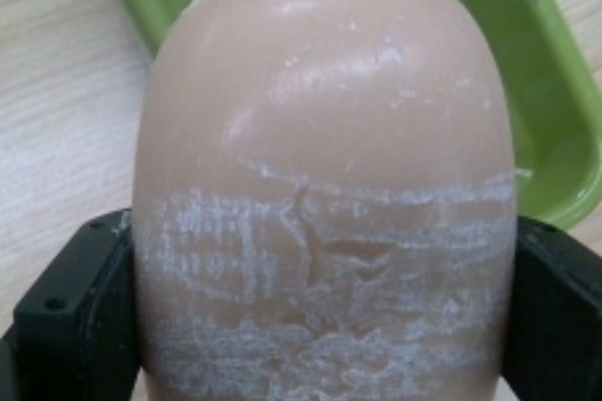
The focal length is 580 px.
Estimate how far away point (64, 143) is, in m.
0.163
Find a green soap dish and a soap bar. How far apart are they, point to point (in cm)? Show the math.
Green soap dish: pixel (558, 172), depth ~ 14.5 cm
Soap bar: pixel (323, 201), depth ~ 6.2 cm
Difference in the image plane ~ 7.1 cm
Depth difference = 14.5 - 6.2 = 8.3 cm
Total distance = sqrt(difference in the image plane**2 + depth difference**2) = sqrt(7.1**2 + 8.3**2) = 10.9 cm
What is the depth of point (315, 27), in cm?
6.3
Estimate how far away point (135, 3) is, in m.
0.126
